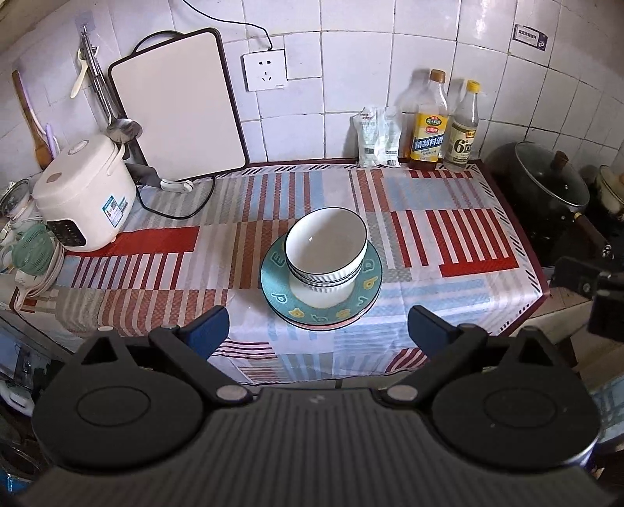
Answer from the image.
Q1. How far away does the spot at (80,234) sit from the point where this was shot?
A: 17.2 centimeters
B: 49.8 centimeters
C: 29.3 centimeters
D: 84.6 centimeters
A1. B: 49.8 centimeters

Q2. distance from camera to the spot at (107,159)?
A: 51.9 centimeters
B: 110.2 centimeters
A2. A: 51.9 centimeters

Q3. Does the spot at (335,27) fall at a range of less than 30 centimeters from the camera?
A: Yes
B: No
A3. B: No

